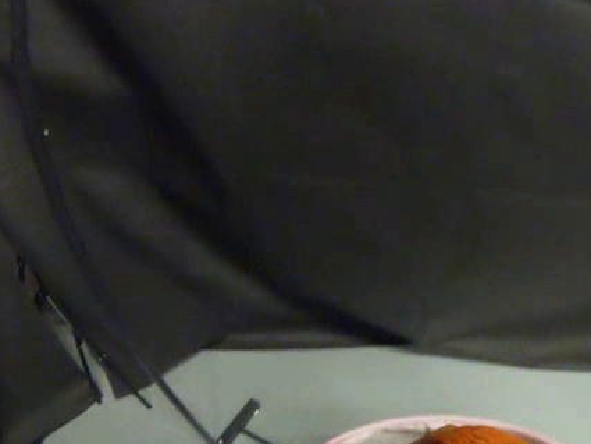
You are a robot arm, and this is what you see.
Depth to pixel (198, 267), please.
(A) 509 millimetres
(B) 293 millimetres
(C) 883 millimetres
C
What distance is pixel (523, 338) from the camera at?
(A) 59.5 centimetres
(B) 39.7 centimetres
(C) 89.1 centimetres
C
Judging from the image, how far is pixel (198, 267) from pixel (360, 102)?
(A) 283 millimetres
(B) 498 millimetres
B
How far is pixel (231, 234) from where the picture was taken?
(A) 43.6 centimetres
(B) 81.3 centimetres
B
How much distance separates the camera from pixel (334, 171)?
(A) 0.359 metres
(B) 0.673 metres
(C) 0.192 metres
B
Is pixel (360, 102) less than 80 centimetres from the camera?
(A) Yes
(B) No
A
